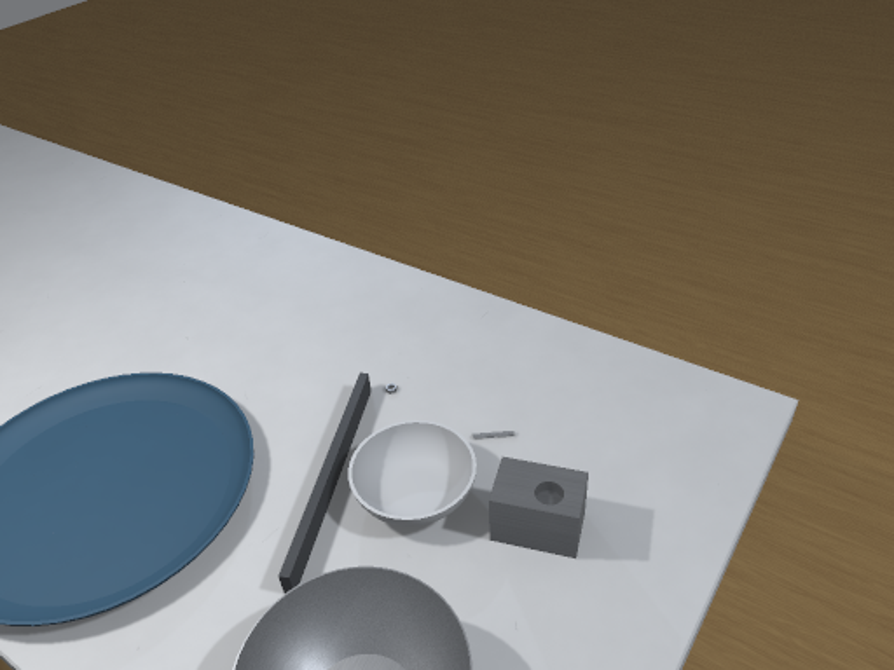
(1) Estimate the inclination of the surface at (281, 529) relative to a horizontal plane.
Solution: approximately 0 deg
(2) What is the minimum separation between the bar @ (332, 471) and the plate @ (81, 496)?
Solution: approximately 2.3 inches
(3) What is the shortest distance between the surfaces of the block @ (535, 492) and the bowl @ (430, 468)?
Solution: approximately 0.8 inches
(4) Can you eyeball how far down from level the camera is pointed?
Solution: approximately 40 deg
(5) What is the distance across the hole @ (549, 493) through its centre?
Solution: approximately 0.9 inches
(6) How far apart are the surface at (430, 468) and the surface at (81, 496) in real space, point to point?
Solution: approximately 11.8 inches
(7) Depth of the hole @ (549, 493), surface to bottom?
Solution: approximately 0.4 inches
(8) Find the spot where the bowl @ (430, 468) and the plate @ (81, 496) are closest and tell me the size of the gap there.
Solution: approximately 3.4 inches
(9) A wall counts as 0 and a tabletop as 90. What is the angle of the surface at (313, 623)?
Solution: approximately 39 deg
